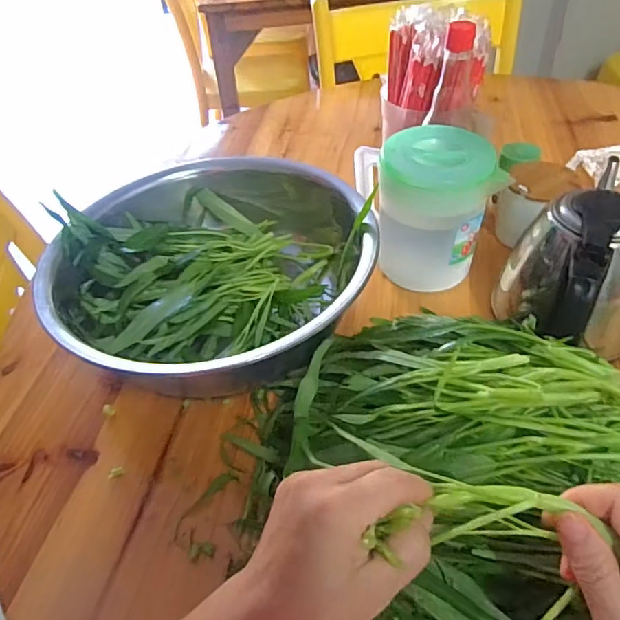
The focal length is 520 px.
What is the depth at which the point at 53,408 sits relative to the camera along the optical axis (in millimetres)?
494

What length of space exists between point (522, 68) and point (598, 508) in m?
1.689

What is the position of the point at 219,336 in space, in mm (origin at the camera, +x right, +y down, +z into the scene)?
(-94, 28, 547)

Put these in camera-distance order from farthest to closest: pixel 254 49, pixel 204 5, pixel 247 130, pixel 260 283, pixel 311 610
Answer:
pixel 254 49, pixel 204 5, pixel 247 130, pixel 260 283, pixel 311 610

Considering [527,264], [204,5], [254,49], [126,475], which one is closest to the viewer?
[126,475]

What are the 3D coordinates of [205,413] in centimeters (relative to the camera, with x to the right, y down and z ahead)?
(-9.6, 9.5, 48.3)

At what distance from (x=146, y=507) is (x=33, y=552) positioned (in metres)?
0.086

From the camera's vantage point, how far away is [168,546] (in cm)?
40.0

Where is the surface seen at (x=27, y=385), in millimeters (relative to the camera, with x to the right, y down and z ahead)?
(-275, 74, 512)

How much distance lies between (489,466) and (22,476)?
37.7 cm

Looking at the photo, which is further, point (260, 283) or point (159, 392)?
point (260, 283)

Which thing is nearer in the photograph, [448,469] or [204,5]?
[448,469]

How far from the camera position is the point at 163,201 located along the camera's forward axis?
593 mm

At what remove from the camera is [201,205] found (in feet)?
2.075

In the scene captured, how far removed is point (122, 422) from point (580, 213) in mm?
443

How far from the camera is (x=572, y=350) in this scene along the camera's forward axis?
400 mm

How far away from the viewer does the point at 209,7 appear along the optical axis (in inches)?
53.17

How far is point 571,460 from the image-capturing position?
12.79 inches

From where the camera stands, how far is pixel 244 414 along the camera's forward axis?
48.2 cm

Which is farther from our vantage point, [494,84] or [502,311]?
[494,84]

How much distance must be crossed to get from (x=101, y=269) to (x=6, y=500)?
237 millimetres

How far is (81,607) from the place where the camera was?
369 millimetres

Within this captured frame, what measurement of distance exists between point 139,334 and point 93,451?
0.113 metres
